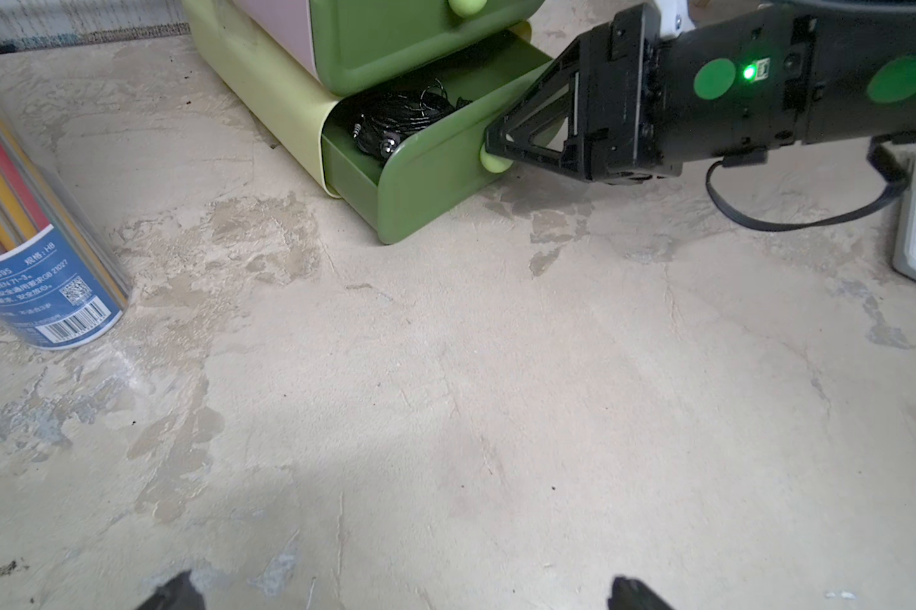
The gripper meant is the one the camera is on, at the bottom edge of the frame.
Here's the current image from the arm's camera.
From the hand's current position, the green drawer seen at (380, 32) is to the left.
The up/down offset of the green drawer seen at (380, 32) from the tool axis, in the end effector's frame, is thirteen centimetres up.
